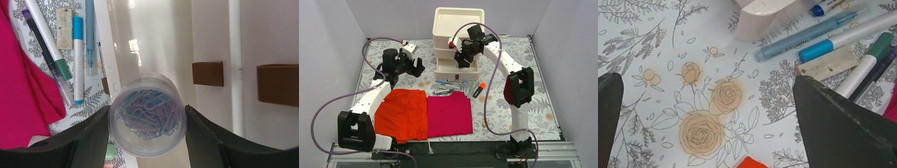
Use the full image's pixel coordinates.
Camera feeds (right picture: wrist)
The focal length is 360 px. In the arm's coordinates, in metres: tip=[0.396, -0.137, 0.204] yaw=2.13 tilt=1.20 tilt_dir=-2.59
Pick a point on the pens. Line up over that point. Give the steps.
Pens: pixel (847, 33)
Going straight down, the gripper lands at: (705, 123)
Error right in the picture ≈ 0.133 m
Error up in the picture ≈ 0.083 m
Picture right, in the arm's axes = (cos(yaw), sin(yaw)) = (cos(2.13), sin(2.13)) = (-0.531, 0.848)
Picture up, in the arm's axes = (-sin(yaw), cos(yaw)) = (-0.848, -0.531)
Move = error right × picture right + error up × picture up = 0.133 × (-0.531, 0.848) + 0.083 × (-0.848, -0.531) = (-0.141, 0.069) m
Target = tip + move = (0.396, -0.137) + (-0.141, 0.069) = (0.255, -0.068) m
Length of the move = √((-0.141)² + 0.069²) = 0.157 m
Lined up already (within 0.02 m)? 0.157 ≥ 0.02, so no
